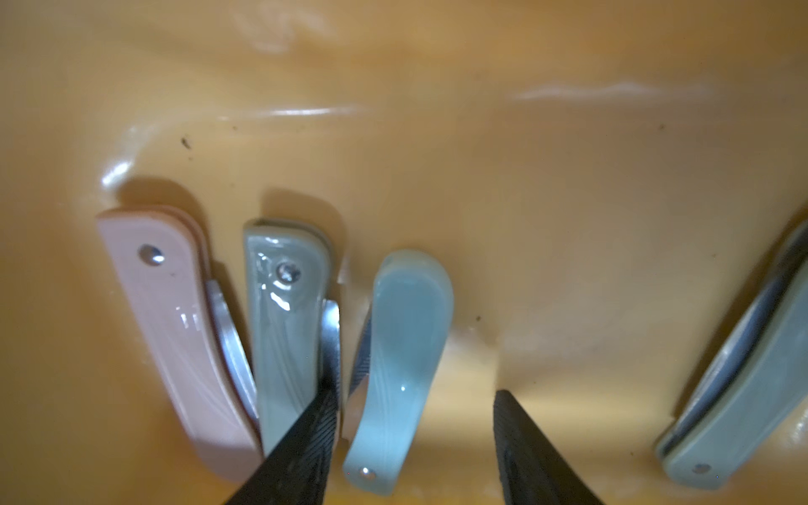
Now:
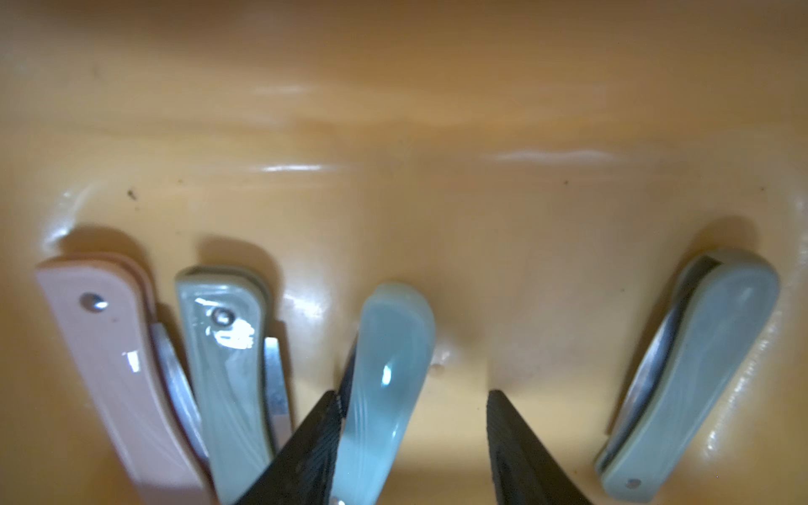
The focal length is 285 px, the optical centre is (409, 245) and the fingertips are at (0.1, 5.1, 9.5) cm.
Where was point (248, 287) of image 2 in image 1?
[313, 242]
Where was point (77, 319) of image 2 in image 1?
[136, 272]
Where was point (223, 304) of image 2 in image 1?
[288, 259]
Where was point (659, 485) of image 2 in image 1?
[732, 471]
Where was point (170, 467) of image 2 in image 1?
[223, 426]
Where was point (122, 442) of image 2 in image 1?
[179, 398]
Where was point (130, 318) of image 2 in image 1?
[187, 273]
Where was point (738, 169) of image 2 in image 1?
out of view
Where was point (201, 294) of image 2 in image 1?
[265, 248]
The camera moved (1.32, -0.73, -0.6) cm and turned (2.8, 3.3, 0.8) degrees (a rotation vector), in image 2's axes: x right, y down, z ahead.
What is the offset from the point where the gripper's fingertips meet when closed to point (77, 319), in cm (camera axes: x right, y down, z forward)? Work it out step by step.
Same point in image 1: (136, 272)
Lens distortion: small, but non-square pixels can throw off triangulation
Depth by eye ≈ 7.8 cm
Right of the camera ≈ -9.2 cm
Down from the camera ≈ 1.9 cm
Offset = (right, down, depth) - fingertips = (-9.2, 1.9, 7.8) - (0.1, 5.1, 9.5) = (-9.3, -3.2, -1.7) cm
Between the fingers? no
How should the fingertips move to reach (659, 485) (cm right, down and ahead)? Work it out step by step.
Same point in image 1: (732, 471)
Lens distortion: small
With the camera's turn undone = (732, 471) rotated by (-2.8, -3.3, -0.8) degrees = (711, 475)
Disparity in x = 711 - 659 = 52 px
Pixels from centre = 711 - 409 = 302 px
Depth = (focal length × move right - pixels from centre × move ahead) / disparity = (285 × 1.32 - 302 × (-0.6)) / 52 = (376.2 - (-181.2)) / 52 = 557.4 / 52 = 10.7 cm
Right of the camera ≈ 9.4 cm
Down from the camera ≈ 8.5 cm
Offset = (right, down, depth) - fingertips = (9.4, 8.5, 10.7) - (0.1, 5.1, 9.5) = (9.3, 3.4, 1.2) cm
Between the fingers? no
